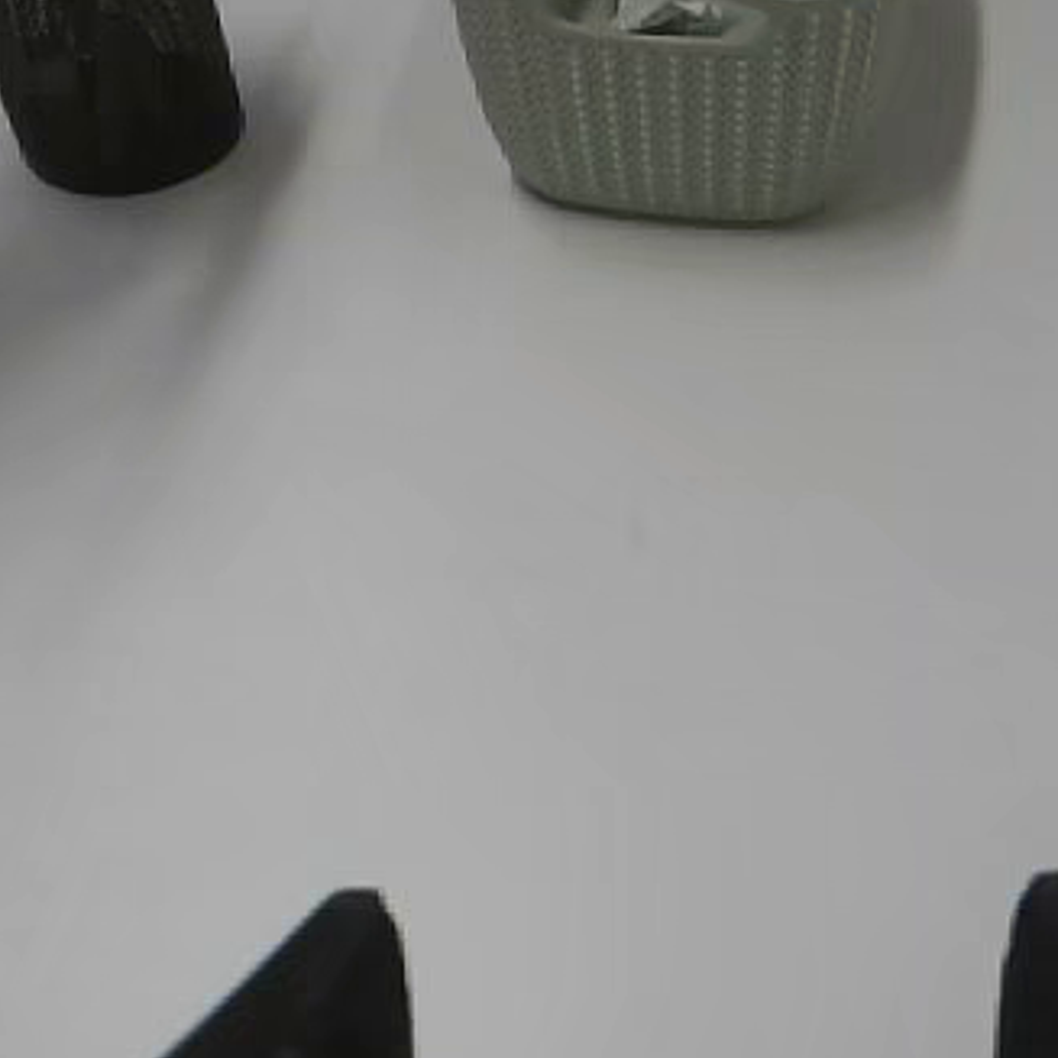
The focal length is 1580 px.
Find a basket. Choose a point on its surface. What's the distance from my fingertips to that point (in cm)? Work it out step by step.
Where the fingertips would meet: at (713, 1008), depth ≈ 12.1 cm
Basket: at (745, 121), depth ≈ 49.2 cm
Forward = object depth - fingertip depth = 49.2 - 12.1 = 37.1 cm
Right of the fingertips ≈ 0.6 cm
Down from the fingertips ≈ -19.7 cm
Total distance = sqrt(forward^2 + right^2 + down^2) = sqrt(37.1^2 + 0.6^2 + (-19.7)^2) = 42.0 cm
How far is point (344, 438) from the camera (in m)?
0.468
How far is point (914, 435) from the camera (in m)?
0.469
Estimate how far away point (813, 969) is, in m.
0.359
